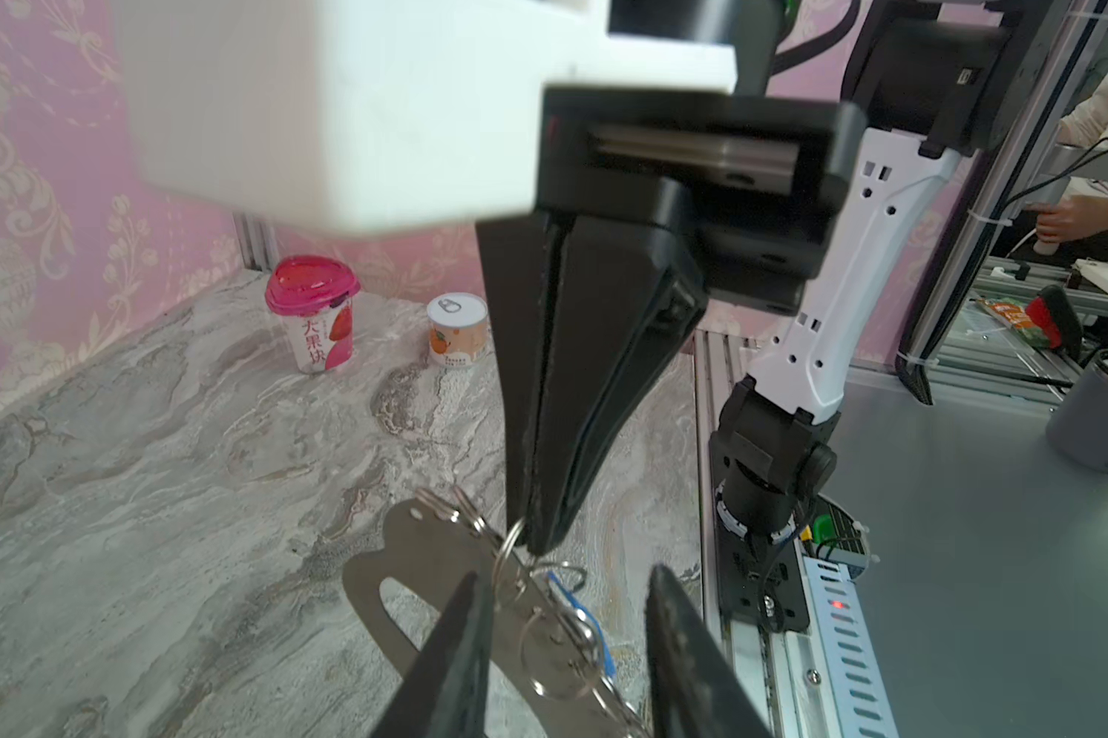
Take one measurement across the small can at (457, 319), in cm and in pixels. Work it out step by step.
Real span ≈ 8.7 cm
Edges: (457, 293), (459, 365)
Apparent span = √((459 - 457)² + (365 - 293)²) = 72 px
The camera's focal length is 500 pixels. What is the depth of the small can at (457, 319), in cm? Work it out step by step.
Depth = focal length × real span / apparent span = 500 × 8.7 / 72 = 60.4 cm
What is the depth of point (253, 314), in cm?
68.8
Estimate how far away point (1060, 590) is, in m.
0.449
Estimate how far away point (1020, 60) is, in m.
0.271
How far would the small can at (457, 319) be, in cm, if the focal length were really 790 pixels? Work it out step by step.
Depth = focal length × real span / apparent span = 790 × 8.7 / 72 = 95.5 cm
